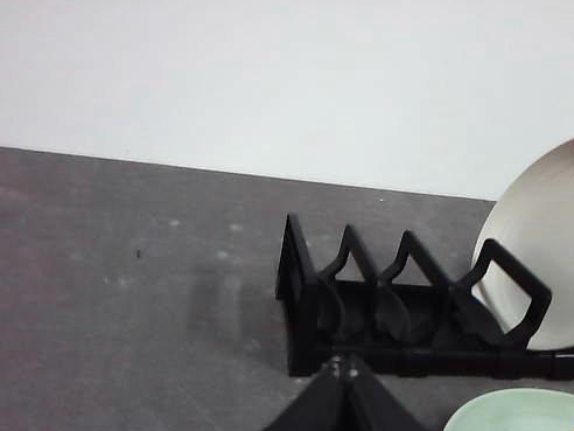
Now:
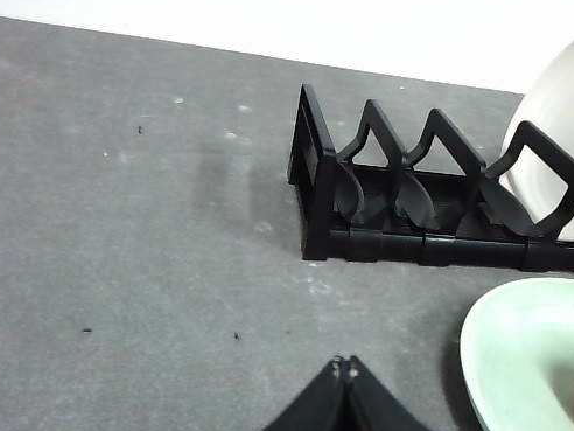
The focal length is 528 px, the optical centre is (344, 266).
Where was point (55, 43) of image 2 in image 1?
[62, 172]
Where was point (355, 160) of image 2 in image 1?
[337, 277]
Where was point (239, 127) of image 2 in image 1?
[231, 247]
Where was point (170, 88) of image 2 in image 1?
[168, 211]
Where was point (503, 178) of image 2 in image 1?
[475, 288]
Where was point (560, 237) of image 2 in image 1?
[529, 347]
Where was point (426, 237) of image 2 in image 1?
[404, 350]
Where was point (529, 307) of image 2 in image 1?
[502, 418]
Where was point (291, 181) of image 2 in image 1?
[278, 297]
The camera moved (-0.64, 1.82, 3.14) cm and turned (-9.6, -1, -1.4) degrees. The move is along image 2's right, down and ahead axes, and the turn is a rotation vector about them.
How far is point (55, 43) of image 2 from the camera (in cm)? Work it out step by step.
Same point in image 1: (62, 172)
Lens distortion: small
Without the rotation = (62, 172) rotated by (9.6, 1, 1.4) degrees = (65, 71)
Shift in y = 71 - 43 = 28 px
Pixels from centre = 71 - 266 = -195 px
Depth = (focal length * move down - pixels from centre * move ahead) / shift = (528 * 1.82 - (-195) * 3.14) / 28 = (960.96 - (-612.3)) / 28 = 1573.26 / 28 = 56.2 cm
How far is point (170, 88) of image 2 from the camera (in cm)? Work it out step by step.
Same point in image 1: (168, 211)
Lens distortion: small
Without the rotation = (168, 211) rotated by (9.6, 1, 1.4) degrees = (175, 115)
Shift in y = 115 - 88 = 27 px
Pixels from centre = 115 - 266 = -151 px
Depth = (focal length * move down - pixels from centre * move ahead) / shift = (528 * 1.82 - (-151) * 3.14) / 27 = (960.96 - (-474.14)) / 27 = 1435.1 / 27 = 53.2 cm
